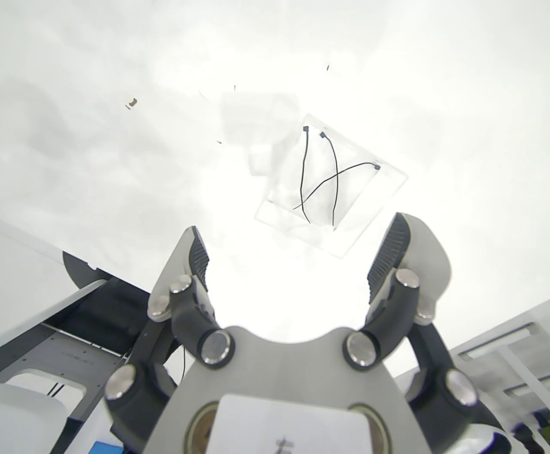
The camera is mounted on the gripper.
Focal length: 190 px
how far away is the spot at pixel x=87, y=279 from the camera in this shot Its depth is about 65.0 centimetres.
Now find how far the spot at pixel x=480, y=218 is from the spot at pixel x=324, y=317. About 22.9 centimetres.
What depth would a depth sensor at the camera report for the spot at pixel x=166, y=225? Around 22.2 centimetres.
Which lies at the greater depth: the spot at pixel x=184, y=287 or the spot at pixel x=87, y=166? The spot at pixel x=87, y=166 is deeper.
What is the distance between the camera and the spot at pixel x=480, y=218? The camera is 20.6 centimetres from the spot at pixel x=480, y=218.
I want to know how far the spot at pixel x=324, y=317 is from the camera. Approximately 28.5 centimetres.
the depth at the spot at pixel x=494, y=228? Roughly 21.1 centimetres from the viewpoint.
